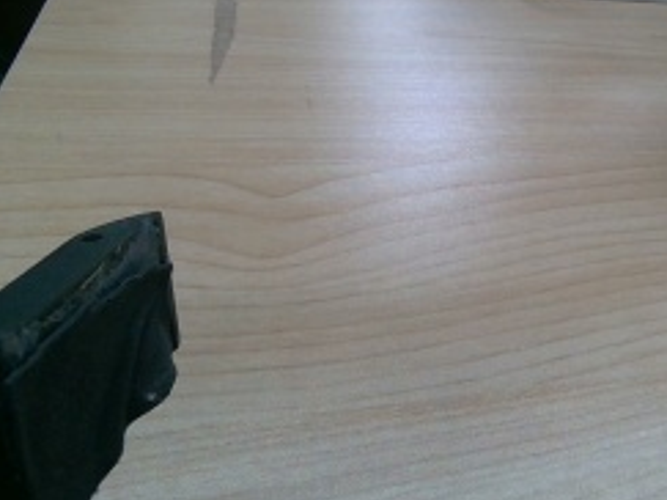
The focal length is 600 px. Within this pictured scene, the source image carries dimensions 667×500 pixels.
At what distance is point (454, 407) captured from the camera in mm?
165

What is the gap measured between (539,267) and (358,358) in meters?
0.074

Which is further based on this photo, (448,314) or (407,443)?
(448,314)

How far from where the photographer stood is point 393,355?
0.580 feet

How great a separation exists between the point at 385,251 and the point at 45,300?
0.483ft

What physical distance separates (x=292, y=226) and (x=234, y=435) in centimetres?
7.9

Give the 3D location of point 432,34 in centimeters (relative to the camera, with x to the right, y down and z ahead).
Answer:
(5.5, -12.0, 32.3)

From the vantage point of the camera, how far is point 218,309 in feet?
0.619

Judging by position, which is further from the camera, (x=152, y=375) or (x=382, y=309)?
(x=382, y=309)

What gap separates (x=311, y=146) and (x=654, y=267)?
0.141 meters

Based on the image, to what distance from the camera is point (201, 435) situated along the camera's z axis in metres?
0.160

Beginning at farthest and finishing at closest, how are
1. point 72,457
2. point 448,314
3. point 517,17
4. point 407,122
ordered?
1. point 517,17
2. point 407,122
3. point 448,314
4. point 72,457

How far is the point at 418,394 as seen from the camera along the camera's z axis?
168 mm

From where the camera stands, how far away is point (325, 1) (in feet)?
1.134

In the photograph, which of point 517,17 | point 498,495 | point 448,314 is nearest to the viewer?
point 498,495

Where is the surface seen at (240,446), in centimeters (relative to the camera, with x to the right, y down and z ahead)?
(-2.3, 5.0, 15.8)

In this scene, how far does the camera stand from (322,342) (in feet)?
0.592

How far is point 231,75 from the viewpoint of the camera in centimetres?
28.4

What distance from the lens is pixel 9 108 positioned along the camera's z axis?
25.7 cm

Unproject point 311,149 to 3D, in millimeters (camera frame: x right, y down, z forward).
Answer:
(-8, -41, 246)

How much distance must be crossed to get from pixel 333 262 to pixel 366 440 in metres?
0.064

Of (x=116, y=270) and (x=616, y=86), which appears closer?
(x=116, y=270)

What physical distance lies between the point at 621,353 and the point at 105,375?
157mm
